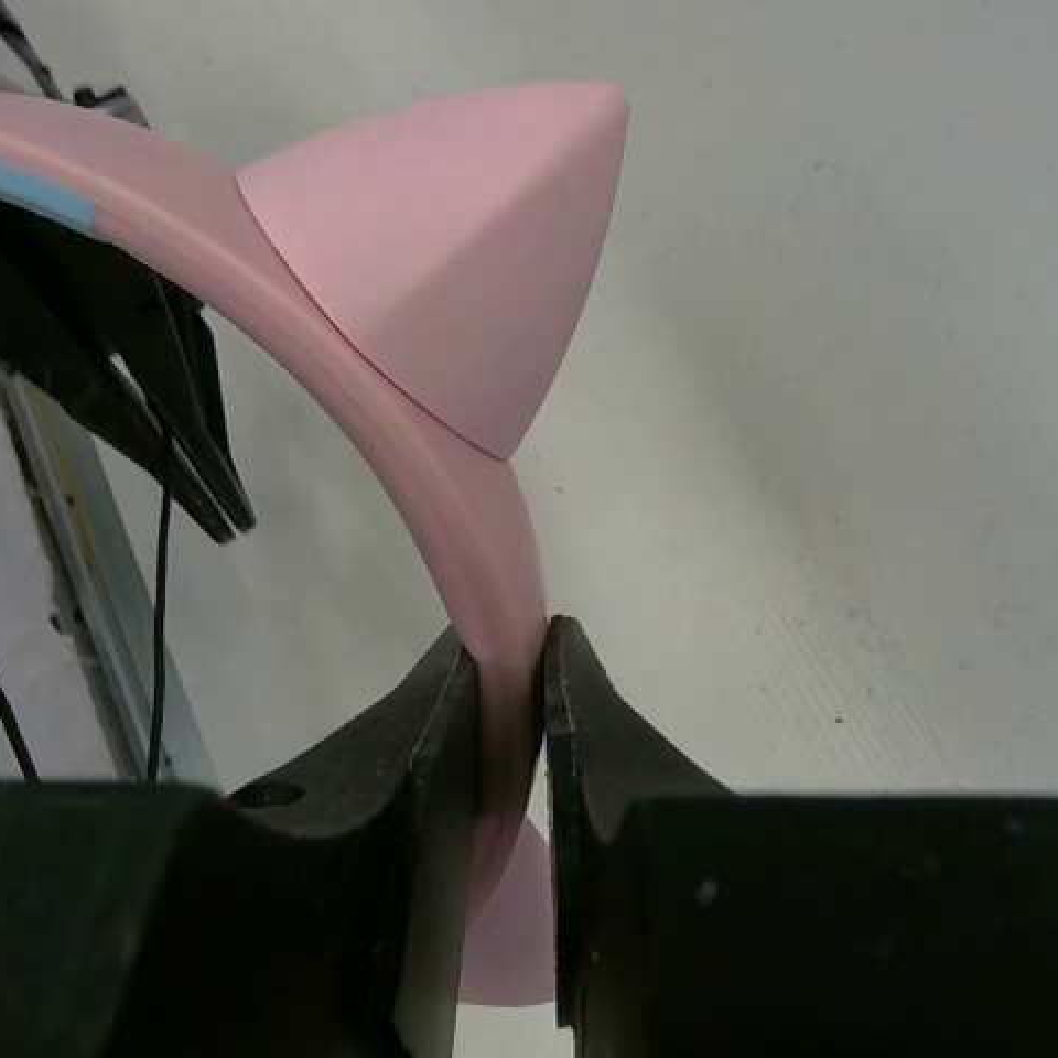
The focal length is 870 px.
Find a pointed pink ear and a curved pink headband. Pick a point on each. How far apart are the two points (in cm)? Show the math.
Pointed pink ear: pixel (444, 225), depth ≈ 10.5 cm
Curved pink headband: pixel (408, 254), depth ≈ 10.4 cm
Offset in the image plane ≈ 0.6 cm
Depth offset = 10.5 − 10.4 = 0.1 cm
Distance = √(offset in the image plane² + depth offset²) = √(0.6² + 0.1²) = 0.6 cm
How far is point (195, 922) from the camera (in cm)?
3.8
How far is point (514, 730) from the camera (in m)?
0.123
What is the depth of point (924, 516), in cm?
35.6
